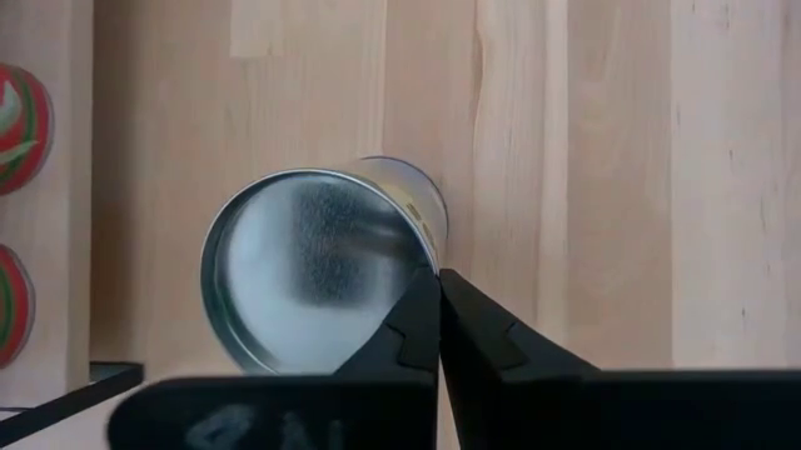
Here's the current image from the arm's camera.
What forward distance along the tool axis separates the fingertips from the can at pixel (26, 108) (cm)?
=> about 9.8 centimeters
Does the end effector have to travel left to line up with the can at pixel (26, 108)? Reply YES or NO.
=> YES
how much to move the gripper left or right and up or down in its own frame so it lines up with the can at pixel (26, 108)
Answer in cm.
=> left 18.5 centimeters, then up 4.1 centimeters
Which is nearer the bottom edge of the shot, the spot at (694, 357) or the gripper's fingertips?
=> the spot at (694, 357)
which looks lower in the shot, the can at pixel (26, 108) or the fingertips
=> the fingertips
